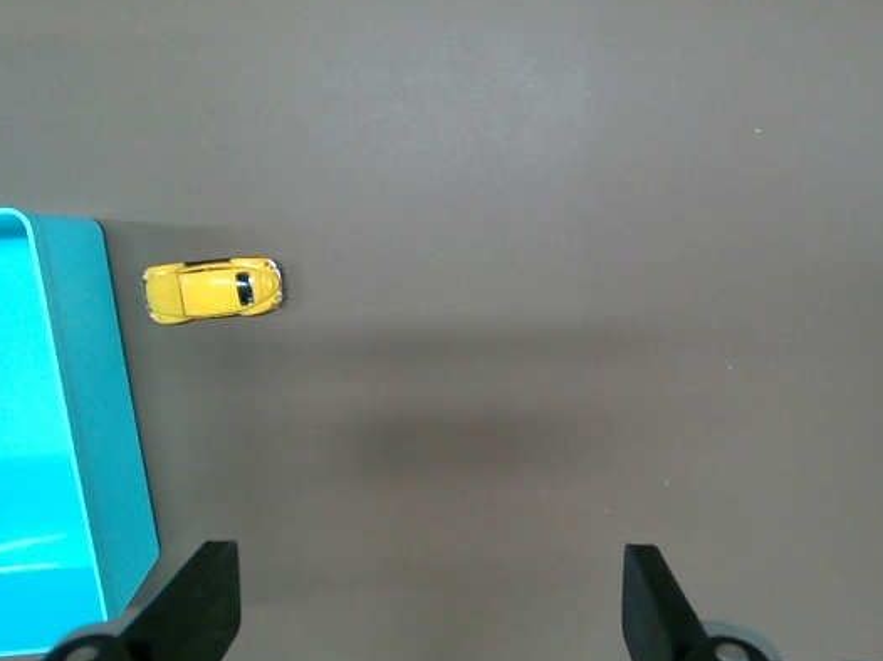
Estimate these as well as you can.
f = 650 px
**Question:** Width across the yellow car, please. No need to be exact. Tell me briefly.
**Answer:** The yellow car: about 0.04 m.

